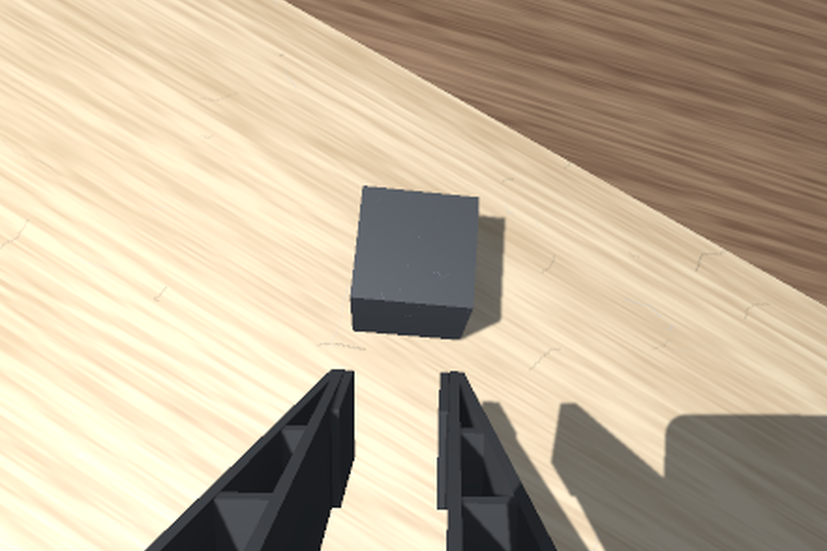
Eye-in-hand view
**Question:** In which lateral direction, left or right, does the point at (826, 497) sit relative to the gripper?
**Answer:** right

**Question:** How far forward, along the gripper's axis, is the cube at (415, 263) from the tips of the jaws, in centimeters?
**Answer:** about 10.0 cm

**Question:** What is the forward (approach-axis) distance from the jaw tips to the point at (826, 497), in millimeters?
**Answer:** about 108 mm

